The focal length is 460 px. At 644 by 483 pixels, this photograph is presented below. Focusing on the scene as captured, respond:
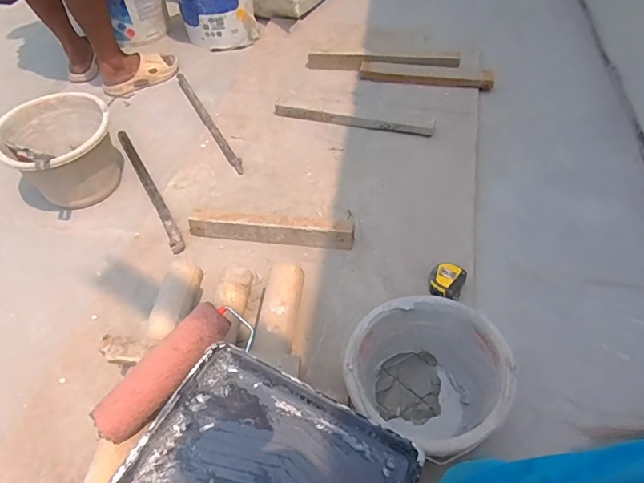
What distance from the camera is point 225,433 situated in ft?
1.675

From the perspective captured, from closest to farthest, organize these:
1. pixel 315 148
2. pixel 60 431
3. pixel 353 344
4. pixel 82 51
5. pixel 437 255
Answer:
pixel 353 344, pixel 60 431, pixel 437 255, pixel 315 148, pixel 82 51

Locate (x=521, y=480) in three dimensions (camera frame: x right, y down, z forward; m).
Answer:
(0.115, 0.138, 0.260)

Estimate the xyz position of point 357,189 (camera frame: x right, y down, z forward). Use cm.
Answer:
(9.1, -13.2, 116.2)

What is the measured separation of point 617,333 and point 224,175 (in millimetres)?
970

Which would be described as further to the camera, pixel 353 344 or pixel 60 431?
pixel 60 431

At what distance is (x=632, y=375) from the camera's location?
86.0cm

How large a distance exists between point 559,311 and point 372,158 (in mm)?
583

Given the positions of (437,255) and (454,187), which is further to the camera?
(454,187)

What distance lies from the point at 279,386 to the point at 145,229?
0.699m

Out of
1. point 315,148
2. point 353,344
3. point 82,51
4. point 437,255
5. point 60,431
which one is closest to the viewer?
point 353,344

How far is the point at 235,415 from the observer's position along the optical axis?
526mm

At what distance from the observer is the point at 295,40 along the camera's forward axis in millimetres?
1658

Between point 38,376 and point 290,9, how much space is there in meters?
1.412

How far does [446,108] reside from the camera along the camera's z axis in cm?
134.5

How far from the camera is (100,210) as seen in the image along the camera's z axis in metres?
1.157

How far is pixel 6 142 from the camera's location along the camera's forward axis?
1089 millimetres

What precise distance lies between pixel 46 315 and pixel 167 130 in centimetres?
63.0

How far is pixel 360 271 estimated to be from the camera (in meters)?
1.013

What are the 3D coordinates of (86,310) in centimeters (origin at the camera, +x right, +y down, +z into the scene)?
(-49.7, 14.5, 96.4)

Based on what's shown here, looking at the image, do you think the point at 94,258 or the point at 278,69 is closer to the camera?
the point at 94,258

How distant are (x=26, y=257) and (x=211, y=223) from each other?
0.437 meters

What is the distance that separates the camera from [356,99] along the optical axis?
1441 mm
